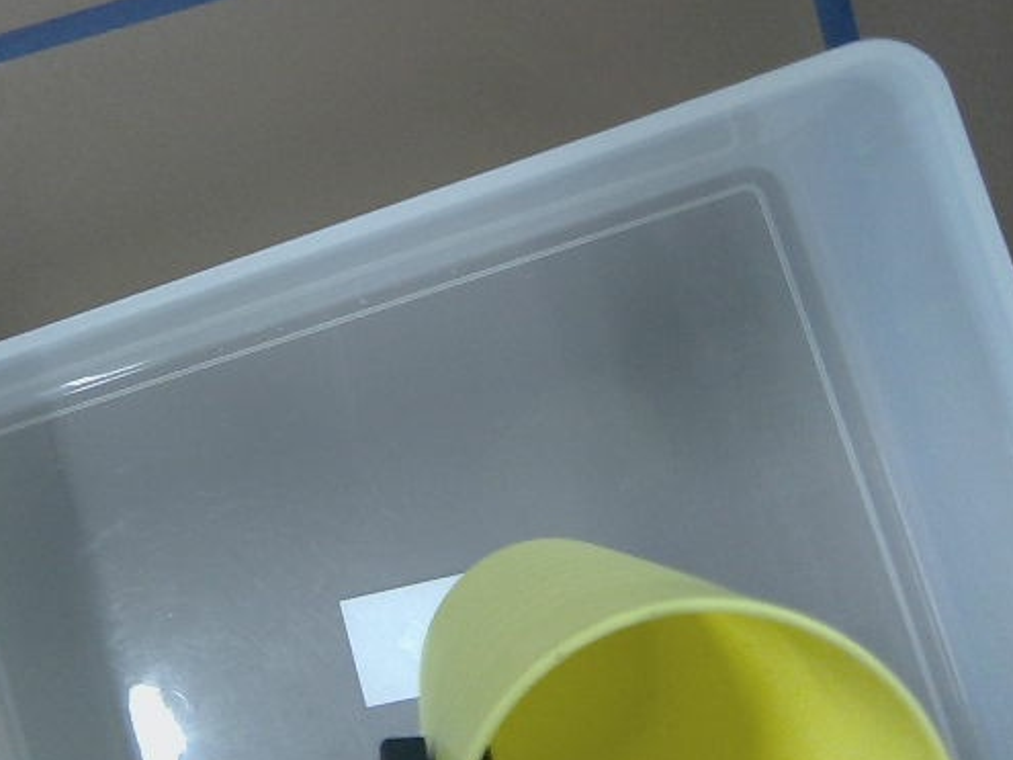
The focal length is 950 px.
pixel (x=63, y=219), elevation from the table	0.0in
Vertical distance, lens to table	12.1in
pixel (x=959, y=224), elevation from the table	3.8in
